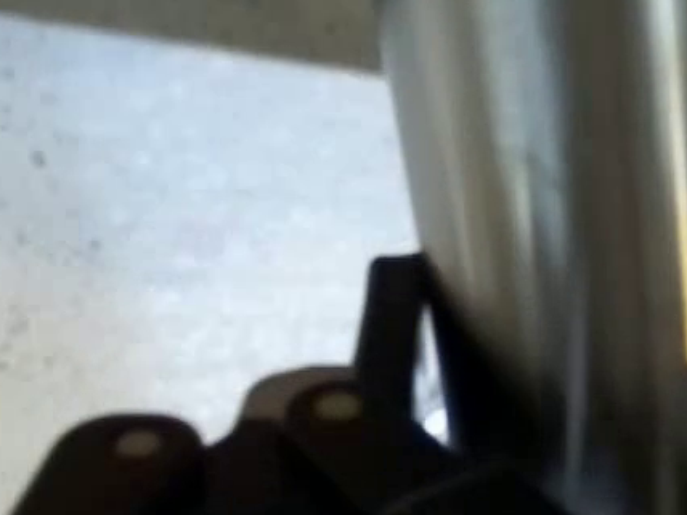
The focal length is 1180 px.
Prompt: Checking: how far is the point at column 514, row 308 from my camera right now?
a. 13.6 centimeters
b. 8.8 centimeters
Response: a

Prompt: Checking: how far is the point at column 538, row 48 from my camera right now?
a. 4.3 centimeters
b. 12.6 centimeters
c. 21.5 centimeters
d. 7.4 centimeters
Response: b

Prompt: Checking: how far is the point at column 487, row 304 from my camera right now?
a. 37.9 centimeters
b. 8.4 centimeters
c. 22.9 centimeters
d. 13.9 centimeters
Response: d

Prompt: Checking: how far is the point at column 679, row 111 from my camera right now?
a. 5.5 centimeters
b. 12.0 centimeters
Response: b

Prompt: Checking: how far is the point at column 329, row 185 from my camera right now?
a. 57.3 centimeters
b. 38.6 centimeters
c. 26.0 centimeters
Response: c

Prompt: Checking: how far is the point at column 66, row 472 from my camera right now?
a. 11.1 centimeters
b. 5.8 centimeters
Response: a

